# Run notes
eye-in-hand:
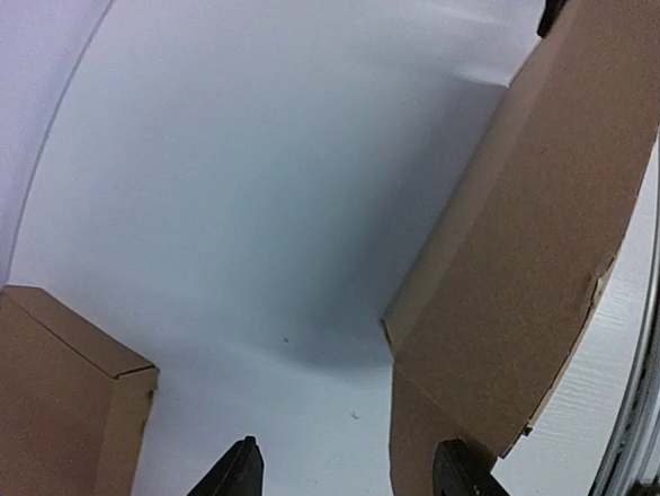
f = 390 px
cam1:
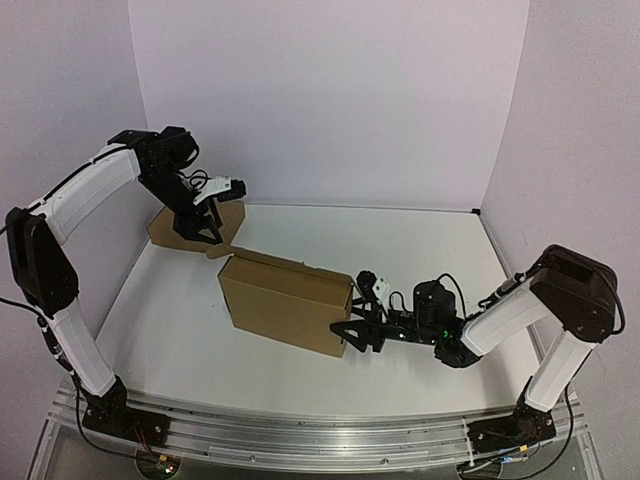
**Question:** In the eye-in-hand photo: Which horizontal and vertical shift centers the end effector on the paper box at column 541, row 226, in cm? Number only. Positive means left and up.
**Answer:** [-5.5, 5.4]

